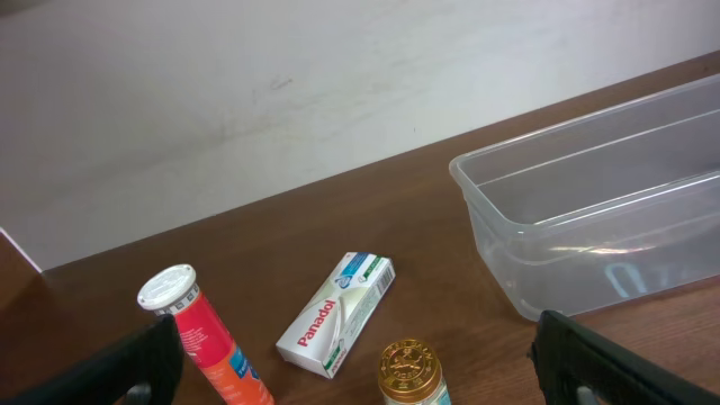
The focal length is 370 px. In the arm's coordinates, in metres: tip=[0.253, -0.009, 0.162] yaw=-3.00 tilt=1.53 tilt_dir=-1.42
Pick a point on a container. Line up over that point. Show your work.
Container: pixel (591, 192)
Going straight down, the gripper lands: below the picture
Offset right in the picture ≈ 0.193 m
Offset up in the picture ≈ 0.250 m
Picture right, in the arm's axes = (cos(yaw), sin(yaw)) = (cos(-3.00), sin(-3.00)) = (-0.990, -0.141)
Picture up, in the arm's axes = (-sin(yaw), cos(yaw)) = (0.141, -0.990)
Move = offset right × picture right + offset up × picture up = 0.193 × (-0.990, -0.141) + 0.250 × (0.141, -0.990) = (-0.156, -0.275) m
Goal = tip + move = (0.253, -0.009) + (-0.156, -0.275) = (0.097, -0.284) m
Length of the move = √((-0.156)² + (-0.275)²) = 0.316 m
Lined up before the move (within 0.02 m)? 0.316 ≥ 0.02, so no
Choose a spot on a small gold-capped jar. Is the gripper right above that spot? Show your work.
Small gold-capped jar: pixel (411, 380)
Going straight down, the gripper lands: below the picture
Offset right in the picture ≈ -0.003 m
Offset up in the picture ≈ 0.065 m
Picture right, in the arm's axes = (cos(yaw), sin(yaw)) = (cos(-3.00), sin(-3.00)) = (-0.990, -0.141)
Picture up, in the arm's axes = (-sin(yaw), cos(yaw)) = (0.141, -0.990)
Move = offset right × picture right + offset up × picture up = -0.003 × (-0.990, -0.141) + 0.065 × (0.141, -0.990) = (0.012, -0.064) m
Goal = tip + move = (0.253, -0.009) + (0.012, -0.064) = (0.265, -0.073) m
Length of the move = √(0.012² + (-0.064)²) = 0.065 m
Lined up (within 0.02 m)? 0.065 ≥ 0.02, so no
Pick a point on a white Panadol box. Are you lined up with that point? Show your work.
White Panadol box: pixel (316, 342)
Going straight down, the gripper lands: below the picture
Offset right in the picture ≈ -0.077 m
Offset up in the picture ≈ 0.132 m
Picture right, in the arm's axes = (cos(yaw), sin(yaw)) = (cos(-3.00), sin(-3.00)) = (-0.990, -0.141)
Picture up, in the arm's axes = (-sin(yaw), cos(yaw)) = (0.141, -0.990)
Move = offset right × picture right + offset up × picture up = -0.077 × (-0.990, -0.141) + 0.132 × (0.141, -0.990) = (0.095, -0.120) m
Goal = tip + move = (0.253, -0.009) + (0.095, -0.120) = (0.348, -0.129) m
Length of the move = √(0.095² + (-0.120)²) = 0.153 m
Lined up (within 0.02 m)? 0.153 ≥ 0.02, so no
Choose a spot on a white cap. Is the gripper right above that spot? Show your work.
White cap: pixel (165, 287)
Going straight down, the gripper lands: below the picture
Offset right in the picture ≈ -0.122 m
Offset up in the picture ≈ 0.087 m
Picture right, in the arm's axes = (cos(yaw), sin(yaw)) = (cos(-3.00), sin(-3.00)) = (-0.990, -0.141)
Picture up, in the arm's axes = (-sin(yaw), cos(yaw)) = (0.141, -0.990)
Move = offset right × picture right + offset up × picture up = -0.122 × (-0.990, -0.141) + 0.087 × (0.141, -0.990) = (0.133, -0.069) m
Goal = tip + move = (0.253, -0.009) + (0.133, -0.069) = (0.386, -0.078) m
Length of the move = √(0.133² + (-0.069)²) = 0.150 m
Lined up (within 0.02 m)? 0.150 ≥ 0.02, so no
